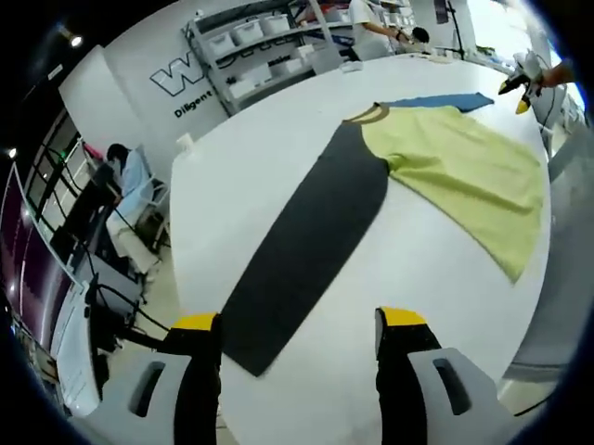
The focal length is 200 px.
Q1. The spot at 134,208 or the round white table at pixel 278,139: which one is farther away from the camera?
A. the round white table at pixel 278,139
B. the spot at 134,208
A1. B

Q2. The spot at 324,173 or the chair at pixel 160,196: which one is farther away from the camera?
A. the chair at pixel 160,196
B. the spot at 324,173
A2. A

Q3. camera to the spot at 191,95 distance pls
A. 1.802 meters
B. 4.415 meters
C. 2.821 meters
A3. A

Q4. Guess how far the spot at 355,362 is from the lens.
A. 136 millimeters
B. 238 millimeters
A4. A

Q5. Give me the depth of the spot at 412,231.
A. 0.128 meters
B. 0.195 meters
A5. B

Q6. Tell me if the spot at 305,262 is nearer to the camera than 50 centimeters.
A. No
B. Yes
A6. B

